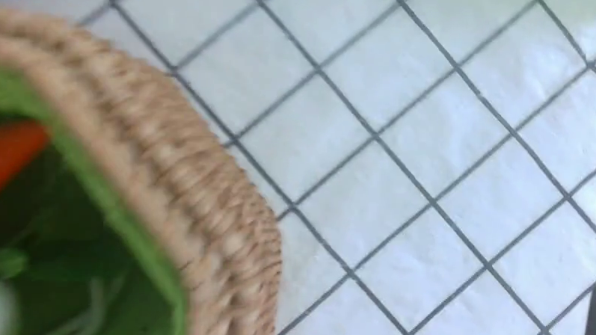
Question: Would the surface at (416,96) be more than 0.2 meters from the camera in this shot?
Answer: Yep

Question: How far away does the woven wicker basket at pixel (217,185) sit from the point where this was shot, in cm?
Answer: 18.5 centimeters

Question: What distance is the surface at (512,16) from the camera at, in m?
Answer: 0.308 meters

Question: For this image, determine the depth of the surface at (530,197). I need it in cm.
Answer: 30.5 centimeters

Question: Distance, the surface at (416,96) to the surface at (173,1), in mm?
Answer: 119 millimeters

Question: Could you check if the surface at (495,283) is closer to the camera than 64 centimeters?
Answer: Yep

